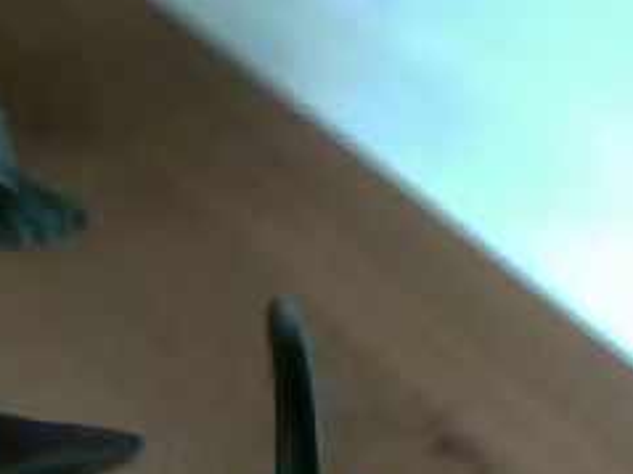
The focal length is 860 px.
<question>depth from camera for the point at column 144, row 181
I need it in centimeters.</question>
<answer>Close to 79.2 cm.</answer>
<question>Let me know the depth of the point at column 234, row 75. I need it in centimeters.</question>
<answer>88.6 cm.</answer>
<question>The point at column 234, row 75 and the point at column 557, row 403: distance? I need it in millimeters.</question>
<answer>Just about 455 mm.</answer>
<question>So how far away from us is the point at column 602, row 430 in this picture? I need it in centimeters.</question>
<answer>Around 66.6 cm.</answer>
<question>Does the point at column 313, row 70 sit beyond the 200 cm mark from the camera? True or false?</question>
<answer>False</answer>
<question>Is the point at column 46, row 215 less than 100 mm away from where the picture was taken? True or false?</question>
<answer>False</answer>
